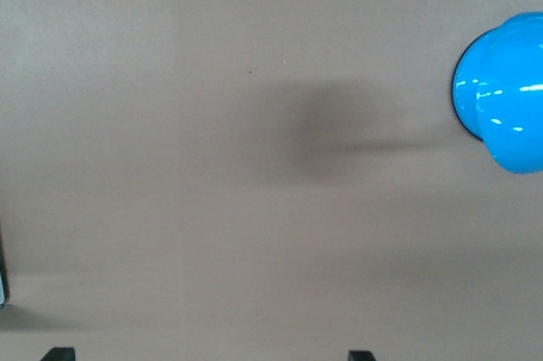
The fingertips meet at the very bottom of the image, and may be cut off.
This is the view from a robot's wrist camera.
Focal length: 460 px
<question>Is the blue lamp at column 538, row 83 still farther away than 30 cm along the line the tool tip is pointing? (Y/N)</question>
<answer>N</answer>
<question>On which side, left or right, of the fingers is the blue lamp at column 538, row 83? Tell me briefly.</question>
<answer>Looks like right.</answer>
